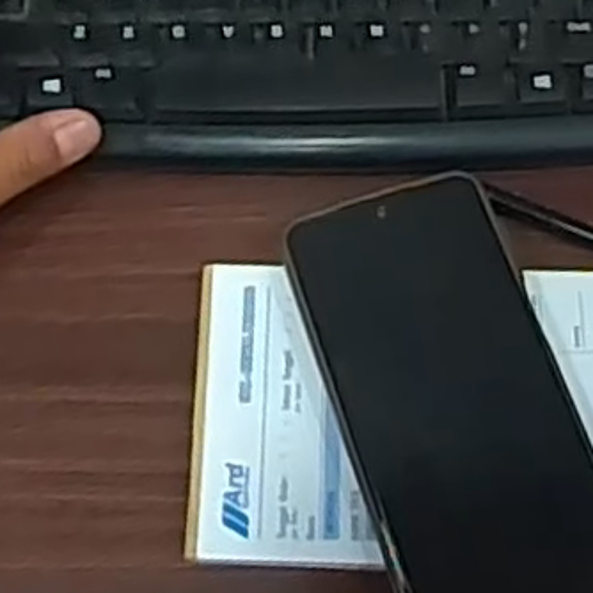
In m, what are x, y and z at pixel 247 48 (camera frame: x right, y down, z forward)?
(-0.019, -0.095, 0.445)

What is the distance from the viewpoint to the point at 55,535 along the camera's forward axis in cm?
40.1

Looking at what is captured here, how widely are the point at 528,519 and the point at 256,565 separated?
9.2 cm

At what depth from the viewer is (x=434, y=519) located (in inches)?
15.31

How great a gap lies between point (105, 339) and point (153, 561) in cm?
8.2

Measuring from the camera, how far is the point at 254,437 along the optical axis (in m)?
0.406

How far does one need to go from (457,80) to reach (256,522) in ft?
0.590

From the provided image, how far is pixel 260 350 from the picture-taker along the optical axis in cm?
41.6

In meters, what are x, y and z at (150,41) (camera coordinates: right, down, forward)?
(-0.057, -0.099, 0.448)

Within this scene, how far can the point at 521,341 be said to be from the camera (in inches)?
15.88

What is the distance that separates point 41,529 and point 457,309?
0.161m

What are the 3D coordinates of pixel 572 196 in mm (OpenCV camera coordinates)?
(103, -38, 431)

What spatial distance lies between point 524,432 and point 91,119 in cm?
19.2

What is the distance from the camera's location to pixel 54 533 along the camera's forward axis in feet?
1.316

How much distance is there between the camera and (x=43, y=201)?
0.445 metres

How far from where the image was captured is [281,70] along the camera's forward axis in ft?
1.452

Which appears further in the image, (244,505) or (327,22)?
(327,22)

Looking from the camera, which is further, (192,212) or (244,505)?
(192,212)

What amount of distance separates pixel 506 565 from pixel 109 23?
24.9 centimetres

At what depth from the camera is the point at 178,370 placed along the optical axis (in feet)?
1.364
